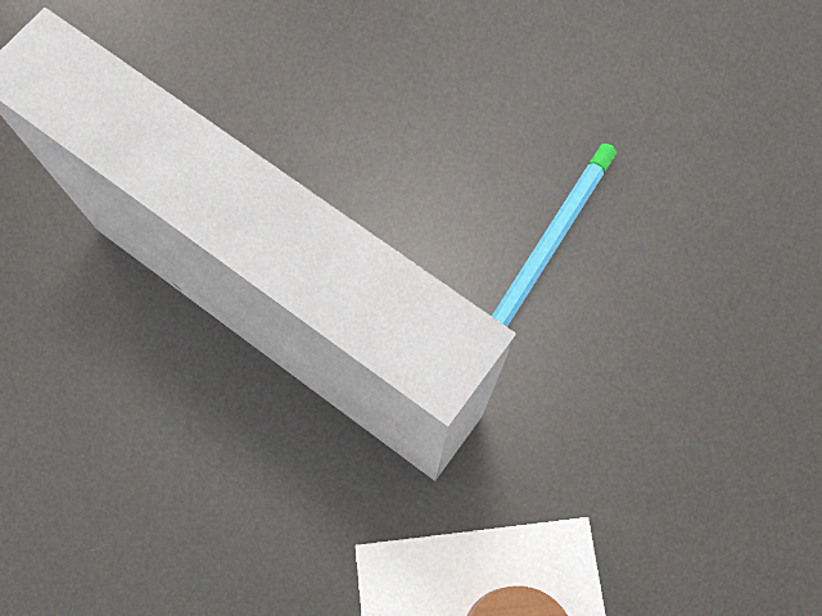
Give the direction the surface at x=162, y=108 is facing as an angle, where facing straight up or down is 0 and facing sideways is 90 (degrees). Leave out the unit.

0

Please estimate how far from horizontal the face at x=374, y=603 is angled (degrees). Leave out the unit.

0

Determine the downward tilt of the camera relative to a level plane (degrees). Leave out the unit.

72

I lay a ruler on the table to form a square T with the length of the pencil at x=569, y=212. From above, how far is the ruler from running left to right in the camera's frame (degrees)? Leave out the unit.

32

